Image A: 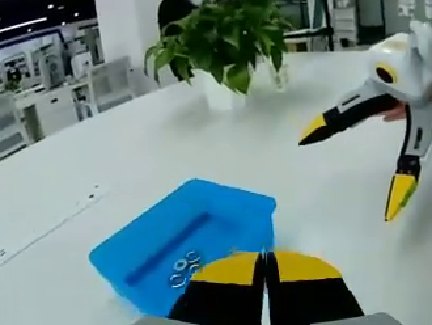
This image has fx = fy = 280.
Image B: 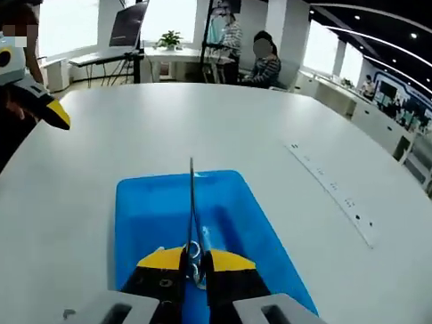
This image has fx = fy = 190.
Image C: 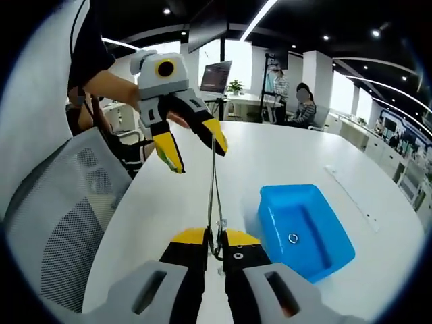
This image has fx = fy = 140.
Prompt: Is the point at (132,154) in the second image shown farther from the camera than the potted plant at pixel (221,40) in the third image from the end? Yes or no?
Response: No.

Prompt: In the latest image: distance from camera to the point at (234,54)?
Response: 334.3 centimeters.

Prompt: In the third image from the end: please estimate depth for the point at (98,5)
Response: 316.0 centimeters.

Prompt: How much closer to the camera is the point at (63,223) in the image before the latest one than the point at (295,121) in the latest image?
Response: 165.5 centimeters.

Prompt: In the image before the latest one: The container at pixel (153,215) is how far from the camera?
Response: 18.4 centimeters.

